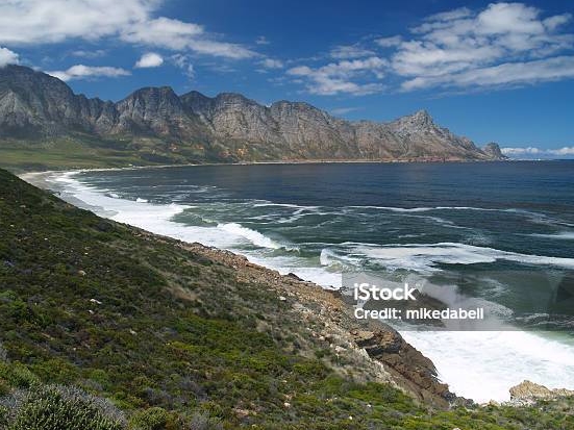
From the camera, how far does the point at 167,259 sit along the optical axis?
98.2 ft

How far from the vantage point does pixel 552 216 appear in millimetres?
72435

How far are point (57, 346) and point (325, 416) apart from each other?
9316mm

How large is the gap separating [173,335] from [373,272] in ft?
82.9

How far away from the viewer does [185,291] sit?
24968 millimetres

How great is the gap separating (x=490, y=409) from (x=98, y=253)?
2354cm

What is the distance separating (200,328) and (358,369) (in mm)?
8145

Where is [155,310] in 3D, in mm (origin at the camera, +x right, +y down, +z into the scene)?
(-6662, 4874, 20648)

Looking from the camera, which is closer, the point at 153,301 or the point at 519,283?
the point at 153,301

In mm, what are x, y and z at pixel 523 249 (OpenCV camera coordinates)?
(28090, 4114, 48749)

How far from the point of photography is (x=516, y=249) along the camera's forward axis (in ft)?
160

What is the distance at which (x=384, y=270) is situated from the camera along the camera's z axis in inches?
1574

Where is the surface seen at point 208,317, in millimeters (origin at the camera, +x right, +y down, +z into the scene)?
(-4378, 5730, 22806)

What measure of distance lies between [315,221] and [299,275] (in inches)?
1171

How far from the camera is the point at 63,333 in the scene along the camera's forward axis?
47.0 ft

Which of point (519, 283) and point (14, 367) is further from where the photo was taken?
point (519, 283)

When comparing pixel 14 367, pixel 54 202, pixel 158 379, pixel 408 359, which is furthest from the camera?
pixel 54 202

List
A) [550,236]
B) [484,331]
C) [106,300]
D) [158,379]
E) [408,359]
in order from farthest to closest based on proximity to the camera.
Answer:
1. [550,236]
2. [484,331]
3. [408,359]
4. [106,300]
5. [158,379]

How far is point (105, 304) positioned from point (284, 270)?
23.8 meters

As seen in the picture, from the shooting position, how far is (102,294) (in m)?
19.6

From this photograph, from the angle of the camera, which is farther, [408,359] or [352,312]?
[352,312]

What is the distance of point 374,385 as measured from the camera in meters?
18.8

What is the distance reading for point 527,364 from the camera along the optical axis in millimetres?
24111
